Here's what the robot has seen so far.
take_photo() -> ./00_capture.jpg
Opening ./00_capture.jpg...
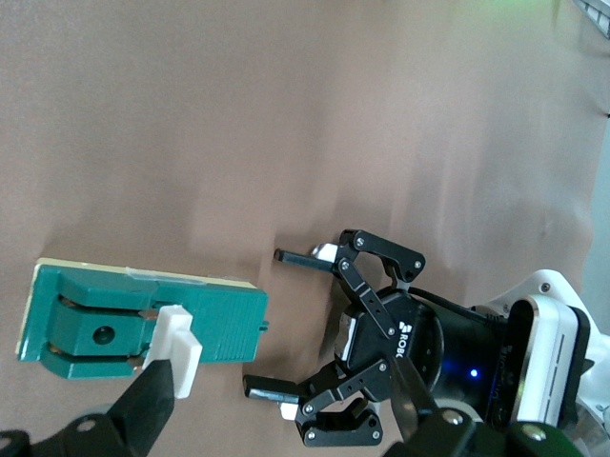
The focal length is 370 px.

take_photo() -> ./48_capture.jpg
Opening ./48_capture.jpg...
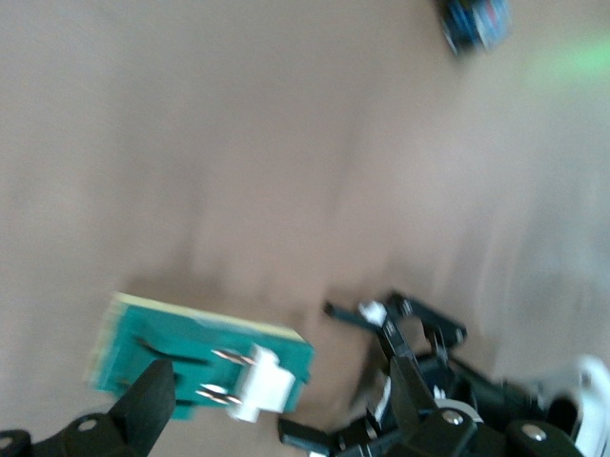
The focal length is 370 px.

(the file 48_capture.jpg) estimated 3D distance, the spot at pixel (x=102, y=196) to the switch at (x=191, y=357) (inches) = 4
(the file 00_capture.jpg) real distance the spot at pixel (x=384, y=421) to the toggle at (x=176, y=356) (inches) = 11
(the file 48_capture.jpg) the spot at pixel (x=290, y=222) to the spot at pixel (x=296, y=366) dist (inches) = 4
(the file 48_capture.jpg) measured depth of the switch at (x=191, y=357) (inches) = 7
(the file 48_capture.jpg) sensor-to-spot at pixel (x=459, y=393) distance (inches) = 10
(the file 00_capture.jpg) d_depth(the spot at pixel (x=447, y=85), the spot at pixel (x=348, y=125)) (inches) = 2
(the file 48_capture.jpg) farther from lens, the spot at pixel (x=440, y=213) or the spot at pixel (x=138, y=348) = spot at pixel (x=440, y=213)
